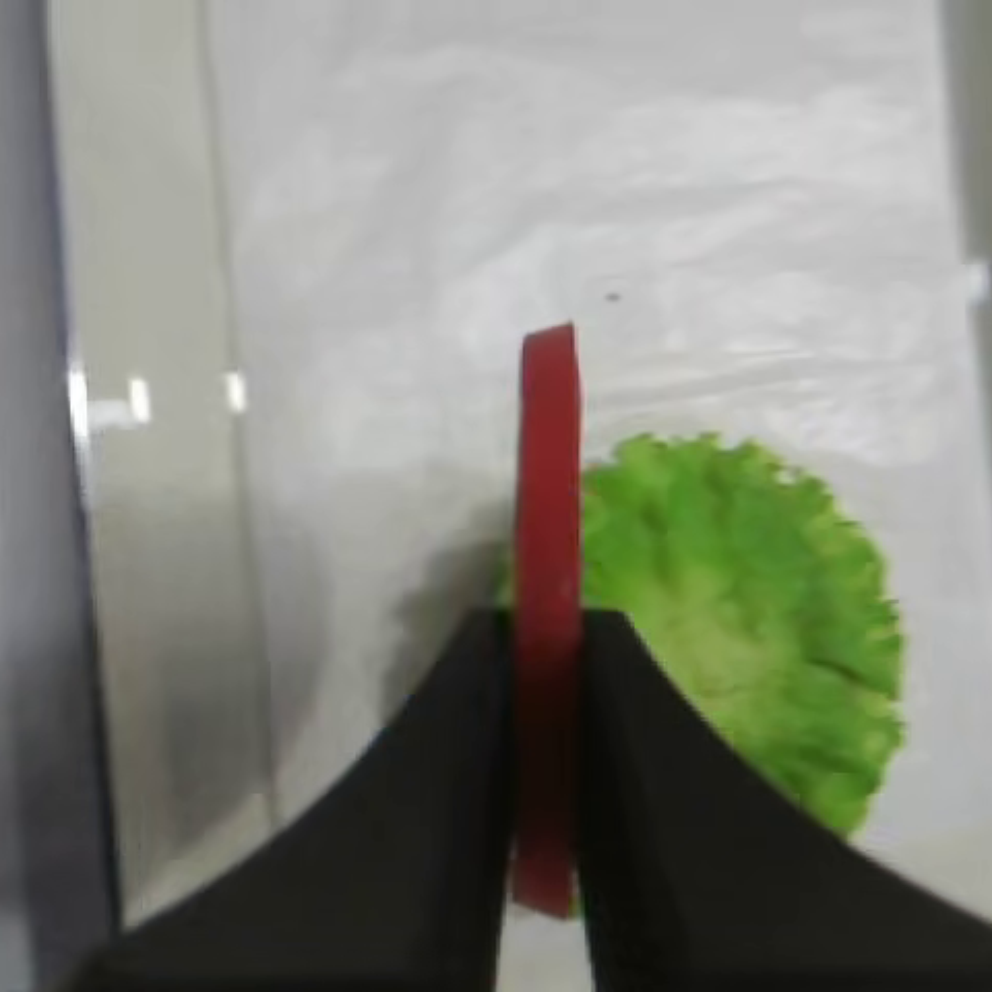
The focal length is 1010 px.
farther from lens, the lettuce at x=753, y=608 or the slice at x=546, y=519: the lettuce
the slice at x=546, y=519 length estimate: 6.9 centimetres
